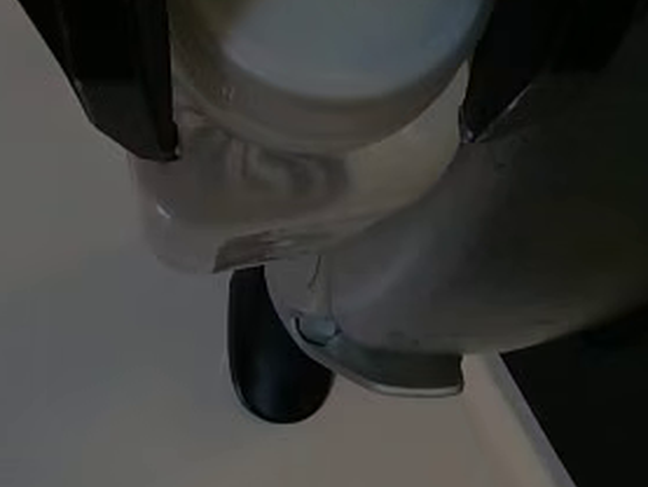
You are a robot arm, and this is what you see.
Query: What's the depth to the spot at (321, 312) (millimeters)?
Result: About 307 millimeters from the camera.
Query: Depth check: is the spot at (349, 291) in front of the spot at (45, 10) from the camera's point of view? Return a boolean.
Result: false
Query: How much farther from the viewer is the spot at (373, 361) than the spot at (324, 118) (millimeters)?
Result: Depth difference is 216 millimeters.
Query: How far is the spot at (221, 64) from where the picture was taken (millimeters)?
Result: It's about 93 millimeters away.
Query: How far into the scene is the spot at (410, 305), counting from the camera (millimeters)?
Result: Depth: 232 millimeters.
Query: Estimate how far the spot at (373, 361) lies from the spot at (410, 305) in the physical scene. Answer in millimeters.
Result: Approximately 85 millimeters.
